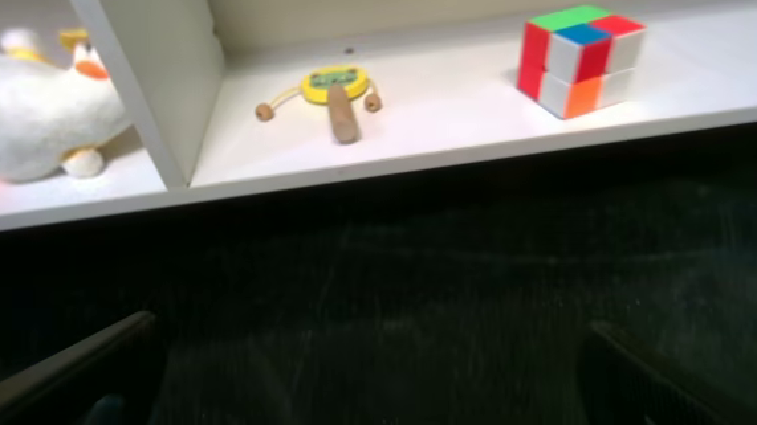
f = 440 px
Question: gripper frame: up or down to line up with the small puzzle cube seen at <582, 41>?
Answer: Up.

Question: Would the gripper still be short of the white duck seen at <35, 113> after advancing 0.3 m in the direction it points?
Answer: No.

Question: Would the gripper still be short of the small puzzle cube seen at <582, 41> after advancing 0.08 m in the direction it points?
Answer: Yes.

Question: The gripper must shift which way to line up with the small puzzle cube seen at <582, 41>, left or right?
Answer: right

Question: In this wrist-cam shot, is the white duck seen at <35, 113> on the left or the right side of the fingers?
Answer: left

